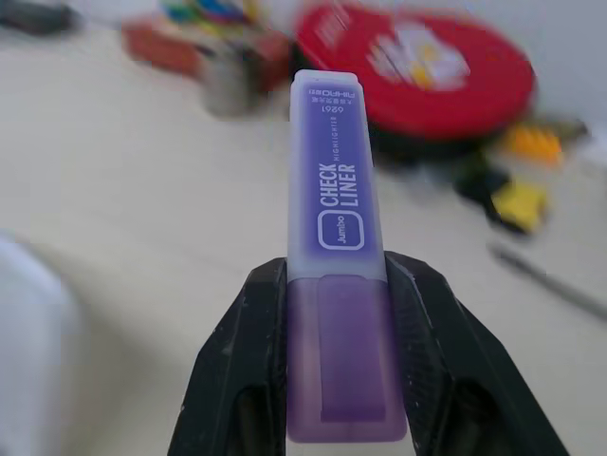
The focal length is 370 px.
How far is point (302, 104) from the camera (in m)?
0.119
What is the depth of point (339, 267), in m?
0.089
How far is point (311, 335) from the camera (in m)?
0.079
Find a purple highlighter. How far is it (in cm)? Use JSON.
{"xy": [344, 396], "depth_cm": 7.4}
